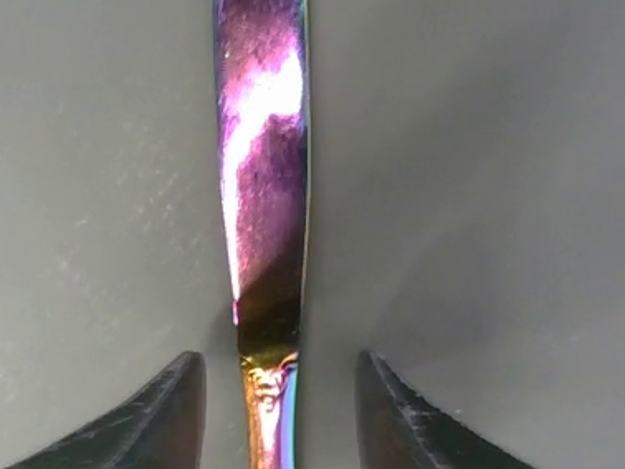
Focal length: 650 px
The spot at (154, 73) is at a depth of 137 millimetres.
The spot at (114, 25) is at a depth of 135 millimetres.
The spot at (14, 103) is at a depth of 142 millimetres.
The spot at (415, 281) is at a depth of 143 millimetres.
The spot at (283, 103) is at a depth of 134 millimetres.
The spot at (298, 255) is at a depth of 143 millimetres.
